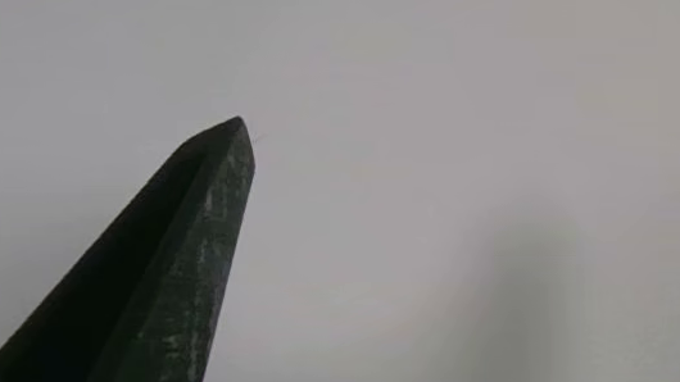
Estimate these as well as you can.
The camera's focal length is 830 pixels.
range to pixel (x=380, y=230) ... 221 millimetres
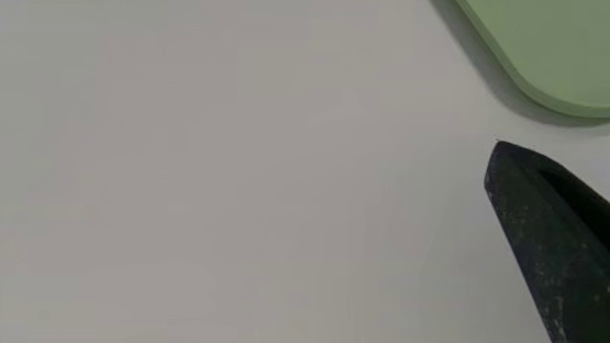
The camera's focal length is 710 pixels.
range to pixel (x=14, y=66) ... 379 millimetres
